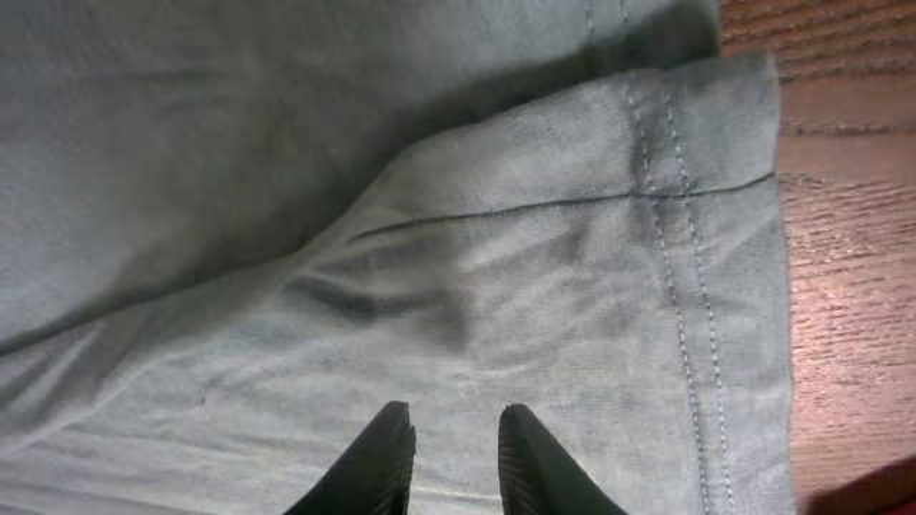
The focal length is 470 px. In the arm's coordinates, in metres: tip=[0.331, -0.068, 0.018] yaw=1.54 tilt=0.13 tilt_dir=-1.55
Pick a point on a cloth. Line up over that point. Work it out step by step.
Cloth: pixel (546, 271)
Spot straight below the gripper: (466, 352)
Offset right in the picture ~ 0.017 m
Offset up in the picture ~ 0.025 m
Picture right, in the arm's axes = (cos(yaw), sin(yaw)) = (cos(1.54), sin(1.54)) = (0.031, 1.000)
Picture up, in the arm's axes = (-sin(yaw), cos(yaw)) = (-1.000, 0.031)
Move = offset right * picture right + offset up * picture up = 0.017 * (0.031, 1.000) + 0.025 * (-1.000, 0.031) = (-0.024, 0.018) m
Target = tip + move = (0.331, -0.068) + (-0.024, 0.018) = (0.307, -0.050) m
Distance to move = sqrt((-0.024)**2 + 0.018**2) = 0.030 m
Already lined up (within 0.02 m)? 0.030 >= 0.02, so no
